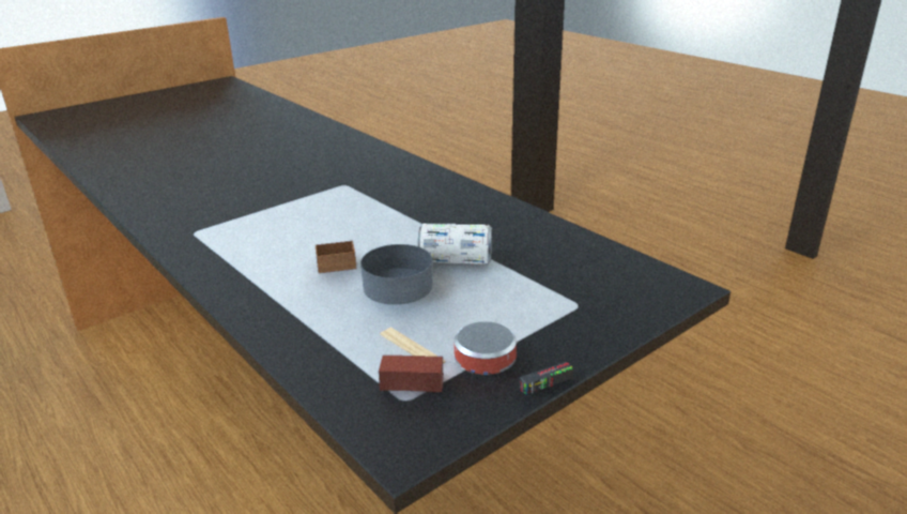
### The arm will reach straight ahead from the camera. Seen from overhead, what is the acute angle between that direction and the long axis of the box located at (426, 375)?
Roughly 86°

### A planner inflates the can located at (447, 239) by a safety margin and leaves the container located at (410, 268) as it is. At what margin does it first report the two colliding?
Roughly 0.3 inches

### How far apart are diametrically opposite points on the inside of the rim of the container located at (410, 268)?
Roughly 4.4 inches

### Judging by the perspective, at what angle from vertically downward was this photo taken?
Roughly 62°

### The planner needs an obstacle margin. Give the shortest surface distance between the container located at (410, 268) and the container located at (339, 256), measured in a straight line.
Roughly 1.5 inches

